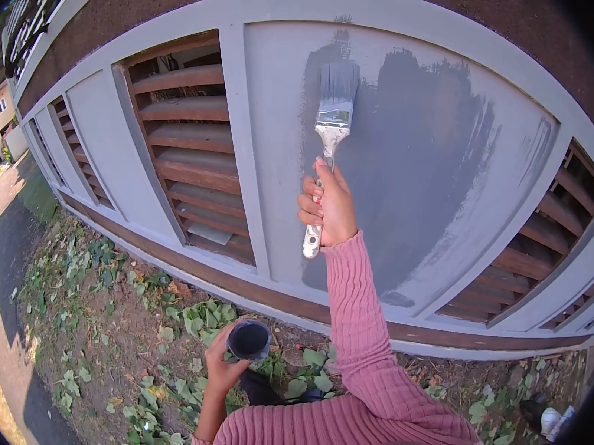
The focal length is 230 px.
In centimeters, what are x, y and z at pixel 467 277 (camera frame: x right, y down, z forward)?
(48.4, 15.3, 49.8)

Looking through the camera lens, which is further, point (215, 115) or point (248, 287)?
point (248, 287)

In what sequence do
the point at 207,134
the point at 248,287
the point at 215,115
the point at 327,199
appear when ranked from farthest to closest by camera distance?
the point at 248,287, the point at 207,134, the point at 215,115, the point at 327,199

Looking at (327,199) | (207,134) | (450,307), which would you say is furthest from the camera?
(450,307)

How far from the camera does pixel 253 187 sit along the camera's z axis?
502mm

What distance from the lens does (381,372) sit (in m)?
0.246

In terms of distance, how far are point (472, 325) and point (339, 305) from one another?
2.961ft

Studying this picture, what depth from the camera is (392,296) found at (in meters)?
0.681

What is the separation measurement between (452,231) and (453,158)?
0.601 ft

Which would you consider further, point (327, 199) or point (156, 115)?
point (156, 115)

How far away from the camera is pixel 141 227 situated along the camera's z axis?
0.970 m

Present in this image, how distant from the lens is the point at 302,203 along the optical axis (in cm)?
29.1

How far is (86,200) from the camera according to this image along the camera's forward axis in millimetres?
1095

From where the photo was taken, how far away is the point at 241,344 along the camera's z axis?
1.284ft

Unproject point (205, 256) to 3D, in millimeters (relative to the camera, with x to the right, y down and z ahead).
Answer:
(-385, 144, 901)

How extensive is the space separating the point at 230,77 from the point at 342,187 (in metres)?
0.273

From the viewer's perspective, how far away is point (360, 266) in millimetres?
269

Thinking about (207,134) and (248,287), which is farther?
(248,287)

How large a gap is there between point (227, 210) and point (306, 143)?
1.211 feet

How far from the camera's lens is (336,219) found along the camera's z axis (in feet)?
0.852

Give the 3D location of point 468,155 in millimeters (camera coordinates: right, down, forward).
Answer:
(295, -114, 297)

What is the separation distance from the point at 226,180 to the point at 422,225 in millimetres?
504

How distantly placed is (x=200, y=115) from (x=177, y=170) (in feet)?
0.783
